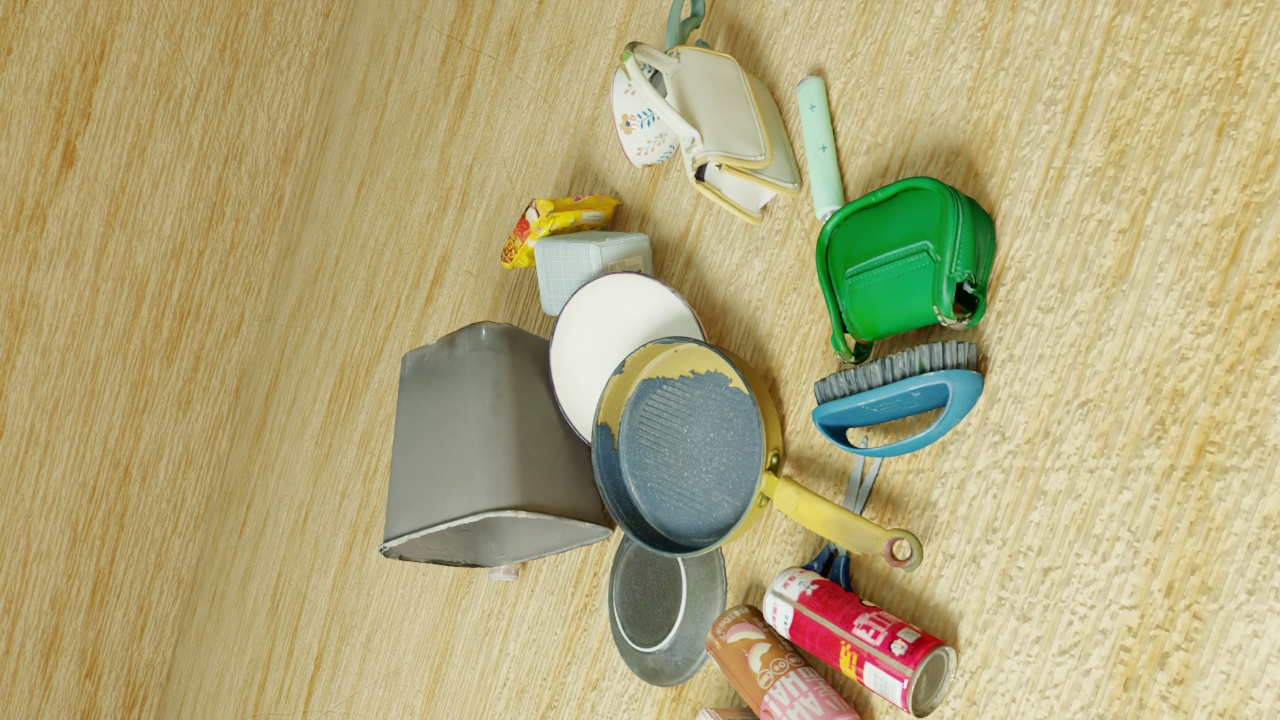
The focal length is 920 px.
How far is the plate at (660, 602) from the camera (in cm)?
88.3
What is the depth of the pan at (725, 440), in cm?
76.9
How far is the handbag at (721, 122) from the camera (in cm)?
83.6
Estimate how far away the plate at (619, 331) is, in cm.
92.4
